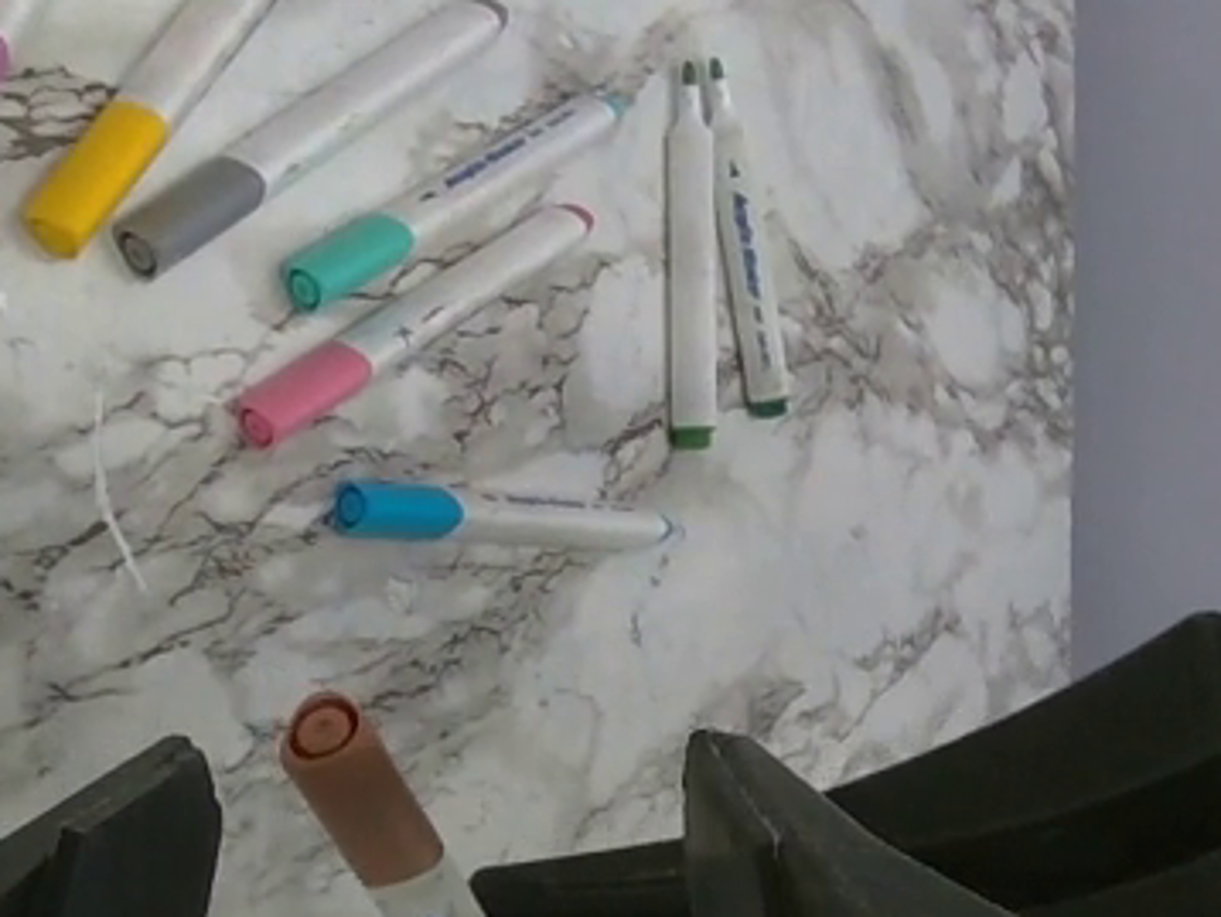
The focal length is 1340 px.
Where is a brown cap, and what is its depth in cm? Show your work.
Location: (342, 768)
Endpoints: (318, 818), (394, 767)
Size in pixels = sqrt((394 - 318)^2 + (818 - 767)^2) = 92 px
True size ≈ 1.2 cm
Distance = focal length * true size / size in pixels = 1340 * 1.2 / 92 = 17.5 cm
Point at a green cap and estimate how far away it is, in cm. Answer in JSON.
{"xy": [366, 247], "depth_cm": 29.0}
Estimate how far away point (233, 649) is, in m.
0.282
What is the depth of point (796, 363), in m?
0.460
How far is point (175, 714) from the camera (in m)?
0.272
